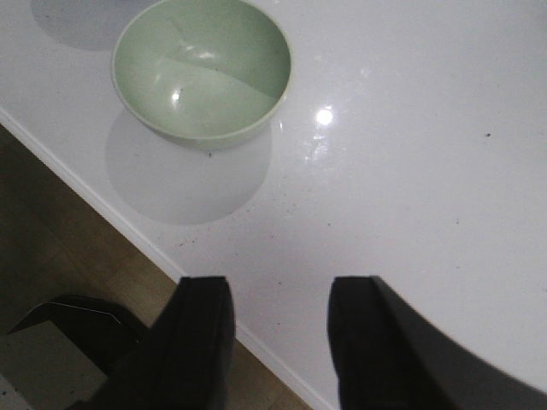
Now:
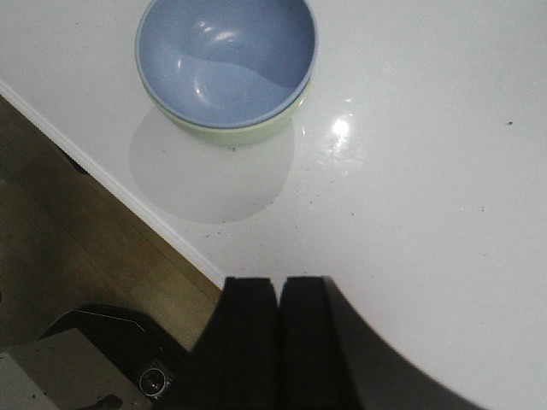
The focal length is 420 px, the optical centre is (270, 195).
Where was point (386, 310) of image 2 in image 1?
hidden
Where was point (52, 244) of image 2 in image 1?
[26, 233]
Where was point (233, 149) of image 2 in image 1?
[209, 155]
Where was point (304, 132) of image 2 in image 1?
[283, 138]
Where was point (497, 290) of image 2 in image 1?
[468, 303]
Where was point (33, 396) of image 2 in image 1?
[4, 393]
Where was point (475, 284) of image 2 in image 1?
[447, 296]
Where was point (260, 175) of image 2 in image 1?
[236, 182]
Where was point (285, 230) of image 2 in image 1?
[261, 239]
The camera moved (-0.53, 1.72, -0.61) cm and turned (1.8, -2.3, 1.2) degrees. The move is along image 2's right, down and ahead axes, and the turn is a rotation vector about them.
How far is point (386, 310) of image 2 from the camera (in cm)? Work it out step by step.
In image 1: hidden, so can't triangulate
Estimated depth ≈ 31.0 cm
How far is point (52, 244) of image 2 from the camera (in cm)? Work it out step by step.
In image 1: (26, 233)
Lens distortion: small
Corrected for the turn = (26, 233) rotated by (-1.8, 2.3, -1.2) degrees = (48, 250)
Disparity in y = 250 - 244 = 6 px, too small to triangulate
Estimated depth ≈ 109.5 cm
